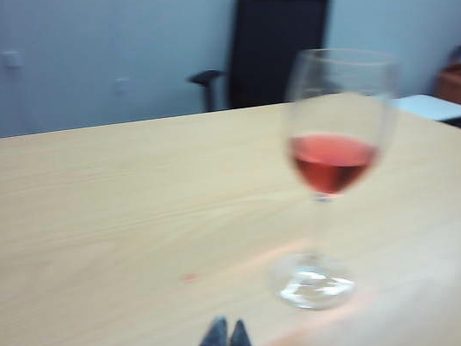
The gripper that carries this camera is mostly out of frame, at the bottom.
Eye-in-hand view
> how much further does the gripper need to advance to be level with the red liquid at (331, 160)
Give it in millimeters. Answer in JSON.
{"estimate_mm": 174}
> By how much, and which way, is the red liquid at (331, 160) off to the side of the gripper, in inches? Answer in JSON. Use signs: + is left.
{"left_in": -2}
